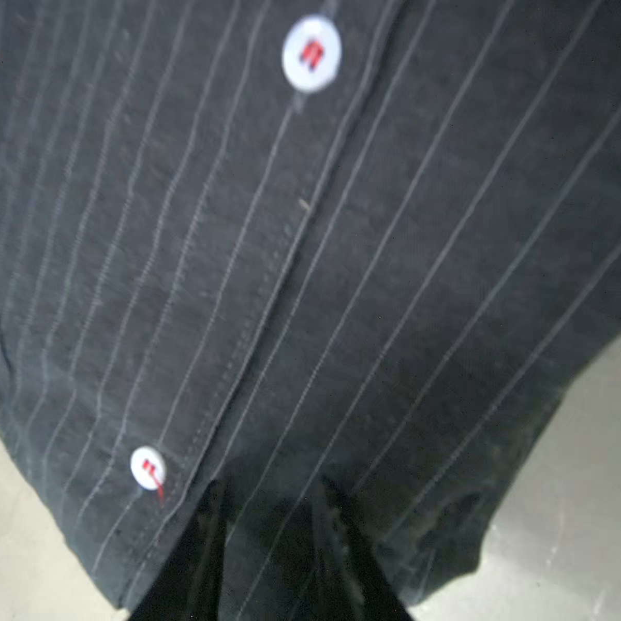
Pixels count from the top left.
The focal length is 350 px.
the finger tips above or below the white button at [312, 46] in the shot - below
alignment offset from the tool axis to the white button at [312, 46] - 1.1 centimetres right, then 10.2 centimetres up
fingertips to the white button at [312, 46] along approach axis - 3.5 centimetres
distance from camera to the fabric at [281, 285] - 9.5 centimetres
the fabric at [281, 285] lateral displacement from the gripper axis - 0.4 centimetres right
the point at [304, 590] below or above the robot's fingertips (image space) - below
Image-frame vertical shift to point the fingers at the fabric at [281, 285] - up
